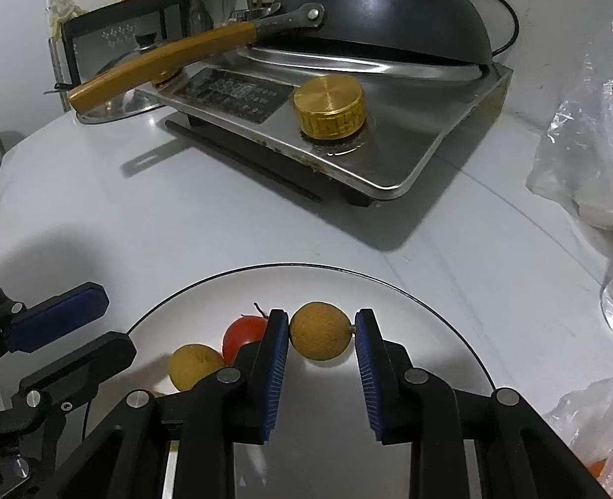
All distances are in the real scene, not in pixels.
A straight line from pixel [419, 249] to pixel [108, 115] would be 19.1 in long.
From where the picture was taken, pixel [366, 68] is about 8.3 in away.
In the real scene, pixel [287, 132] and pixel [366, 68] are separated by 4.1 in, point to point.
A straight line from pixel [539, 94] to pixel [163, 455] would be 23.2 in long.
